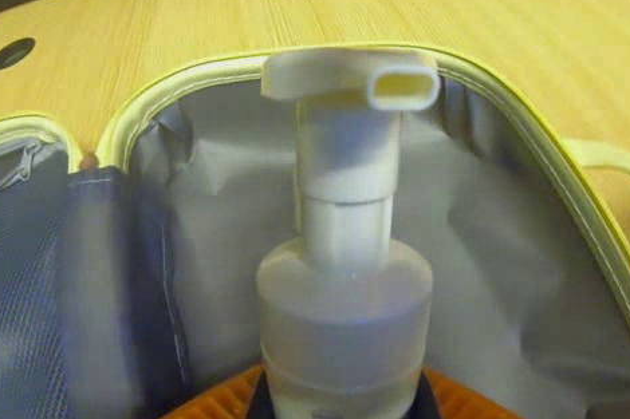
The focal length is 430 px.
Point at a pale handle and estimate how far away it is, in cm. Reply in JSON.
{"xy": [598, 155], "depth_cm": 21.6}
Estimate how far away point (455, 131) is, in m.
0.27
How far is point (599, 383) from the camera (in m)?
0.16
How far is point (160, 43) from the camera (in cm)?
37.2
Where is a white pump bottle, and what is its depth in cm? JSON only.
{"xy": [342, 280], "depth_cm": 9.4}
